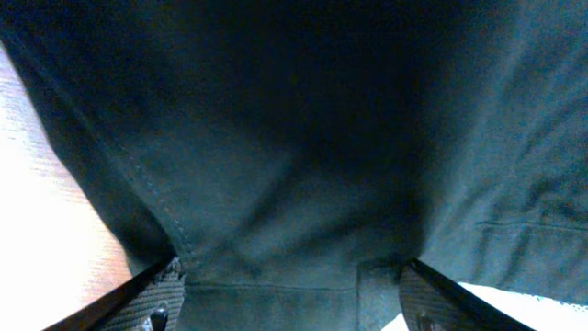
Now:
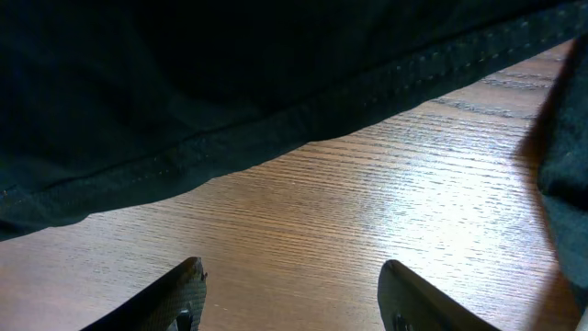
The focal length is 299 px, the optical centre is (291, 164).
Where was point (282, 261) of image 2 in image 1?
hidden
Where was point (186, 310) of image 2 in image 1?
on the gripper
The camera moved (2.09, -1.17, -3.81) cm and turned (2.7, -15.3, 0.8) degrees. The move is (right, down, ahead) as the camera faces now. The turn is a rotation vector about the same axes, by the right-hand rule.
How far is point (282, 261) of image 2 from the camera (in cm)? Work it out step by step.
Match in image 1: hidden, so can't triangulate
Depth by eye ≈ 16.1 cm
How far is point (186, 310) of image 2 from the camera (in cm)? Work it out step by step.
Match in image 1: it moves with the camera, so can't triangulate
Depth by eye ≈ 8.0 cm
